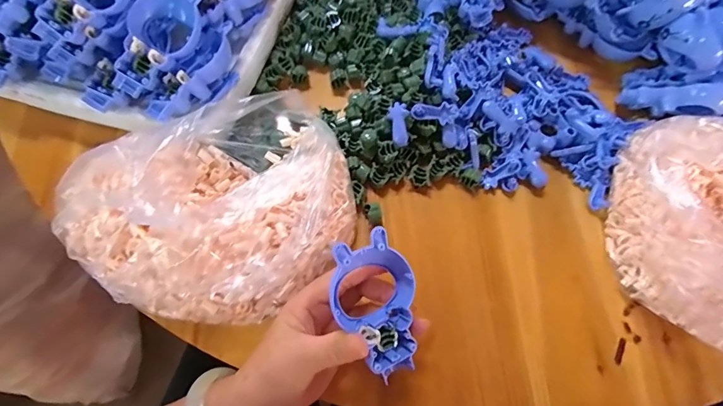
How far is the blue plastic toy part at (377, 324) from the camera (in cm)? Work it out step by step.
Edges: (332, 247), (386, 382)
Real span ≈ 10.0 cm
Apparent span = √((386 - 332)² + (382 - 247)²) = 145 px
Focal length ≈ 390 px
Depth = focal length × real span / apparent span = 390 × 10.0 / 145 = 26.9 cm
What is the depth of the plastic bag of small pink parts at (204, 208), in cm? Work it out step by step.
Edges: (54, 211), (357, 211)
Real span ≈ 24.8 cm
Apparent span = 357 - 54 = 303 px
Depth = focal length × real span / apparent span = 390 × 24.8 / 303 = 31.9 cm
